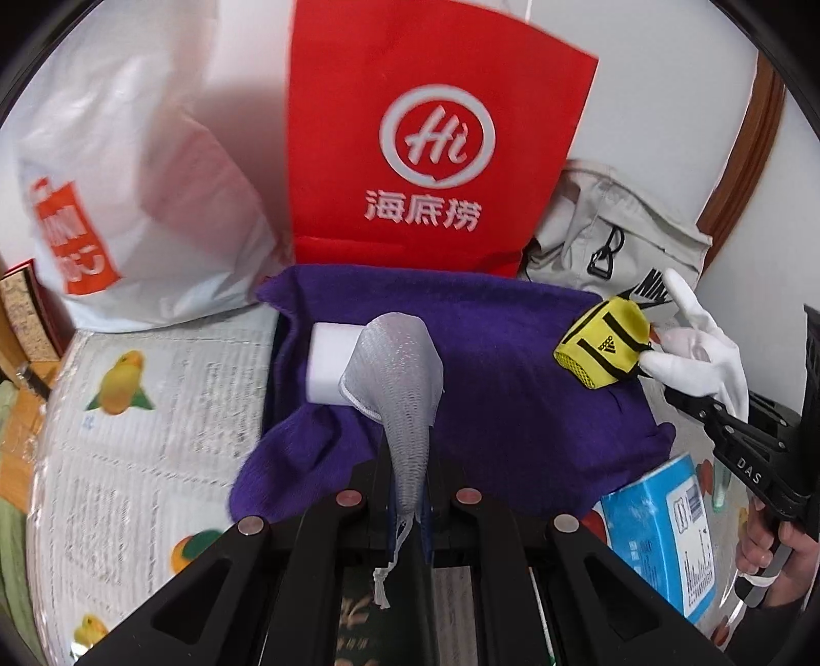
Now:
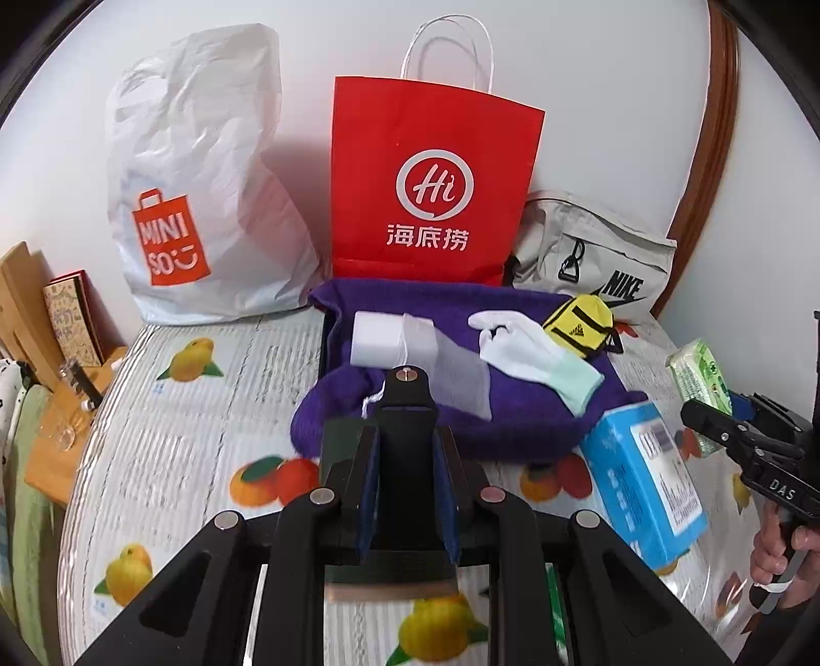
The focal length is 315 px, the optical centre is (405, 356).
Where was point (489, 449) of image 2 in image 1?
hidden
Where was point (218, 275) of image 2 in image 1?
[133, 278]
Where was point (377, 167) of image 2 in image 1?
[354, 111]
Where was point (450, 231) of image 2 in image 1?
[455, 203]
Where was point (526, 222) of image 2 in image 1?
[554, 196]
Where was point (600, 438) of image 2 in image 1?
[629, 503]
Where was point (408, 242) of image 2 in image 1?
[395, 216]
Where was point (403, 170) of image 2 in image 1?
[392, 116]
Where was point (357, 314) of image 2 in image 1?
[316, 328]
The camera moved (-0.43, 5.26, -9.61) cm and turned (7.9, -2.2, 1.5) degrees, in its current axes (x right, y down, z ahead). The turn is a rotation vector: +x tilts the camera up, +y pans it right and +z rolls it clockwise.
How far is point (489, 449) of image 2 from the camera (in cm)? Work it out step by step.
Match in image 1: hidden, so can't triangulate
Depth ≈ 24.6 cm
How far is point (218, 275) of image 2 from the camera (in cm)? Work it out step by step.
Match in image 1: (133, 278)
Lens distortion: too large to triangulate
Depth ≈ 26.6 cm
